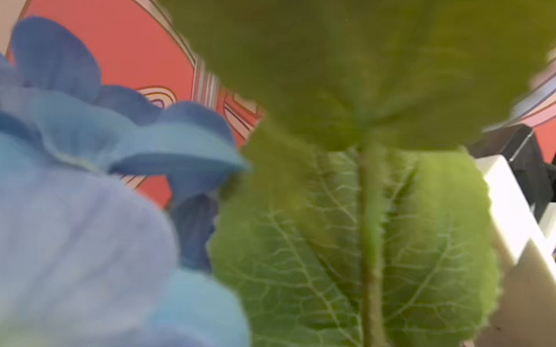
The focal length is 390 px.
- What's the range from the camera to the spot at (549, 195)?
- 4.8 inches
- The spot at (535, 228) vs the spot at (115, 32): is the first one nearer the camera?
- yes
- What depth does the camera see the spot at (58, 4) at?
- 25.6 inches
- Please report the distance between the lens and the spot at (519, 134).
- 4.5 inches
